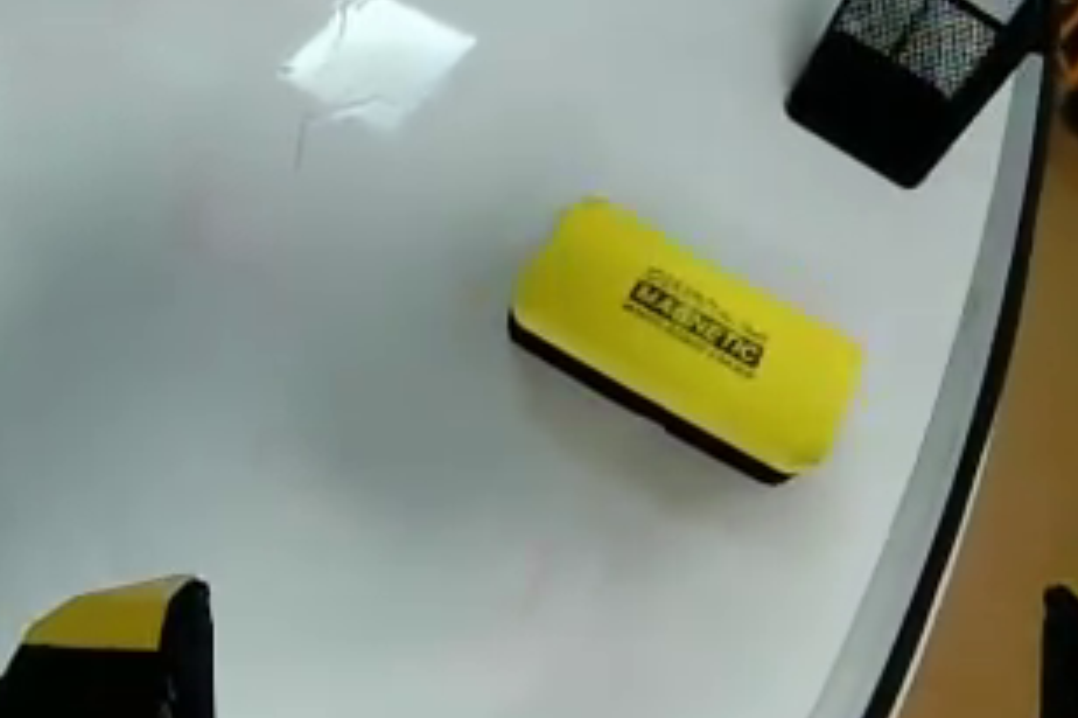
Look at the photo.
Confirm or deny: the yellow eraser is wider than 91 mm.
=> no
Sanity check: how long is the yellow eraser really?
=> 109 mm
